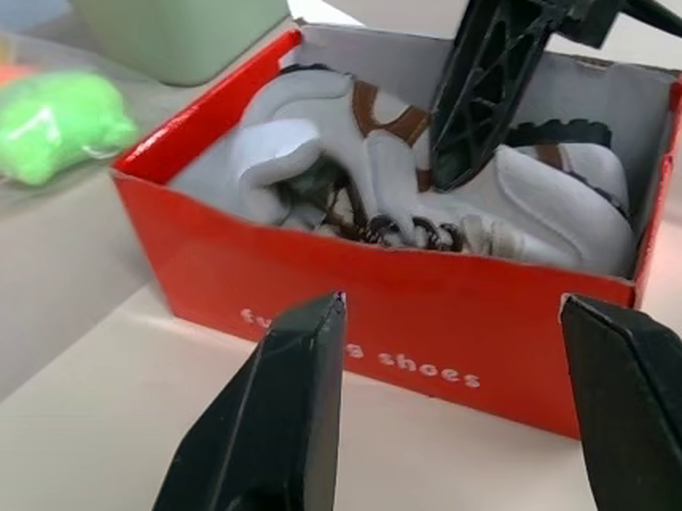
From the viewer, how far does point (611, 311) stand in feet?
0.28

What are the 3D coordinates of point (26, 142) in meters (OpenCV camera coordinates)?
(-0.164, -0.059, 0.345)

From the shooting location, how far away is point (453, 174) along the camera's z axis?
0.22m

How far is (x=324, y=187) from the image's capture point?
0.25m

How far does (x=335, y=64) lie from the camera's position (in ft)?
1.03

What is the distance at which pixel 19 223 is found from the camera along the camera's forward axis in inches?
13.92

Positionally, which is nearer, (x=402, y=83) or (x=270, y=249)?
(x=270, y=249)

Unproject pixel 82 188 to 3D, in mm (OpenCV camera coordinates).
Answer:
(-147, -38, 372)

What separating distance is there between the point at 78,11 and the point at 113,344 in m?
0.28

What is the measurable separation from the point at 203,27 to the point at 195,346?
0.836ft

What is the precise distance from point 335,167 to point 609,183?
4.19 inches

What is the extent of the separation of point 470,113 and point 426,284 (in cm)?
6.5

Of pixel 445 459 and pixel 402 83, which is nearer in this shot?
pixel 445 459

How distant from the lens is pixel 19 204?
0.36 metres

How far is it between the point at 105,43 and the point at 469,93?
13.03 inches

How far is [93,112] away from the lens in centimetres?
36.7

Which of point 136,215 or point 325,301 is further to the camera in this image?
point 136,215

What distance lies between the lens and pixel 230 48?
46.6cm

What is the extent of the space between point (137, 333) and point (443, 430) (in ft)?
0.47

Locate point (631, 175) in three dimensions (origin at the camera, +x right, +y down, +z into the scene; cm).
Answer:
(12.7, -3.5, 26.4)

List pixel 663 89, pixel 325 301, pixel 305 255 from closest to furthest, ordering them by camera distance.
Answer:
pixel 325 301 < pixel 305 255 < pixel 663 89

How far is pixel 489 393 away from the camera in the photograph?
21.1 centimetres

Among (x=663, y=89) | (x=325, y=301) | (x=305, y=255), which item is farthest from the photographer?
(x=663, y=89)
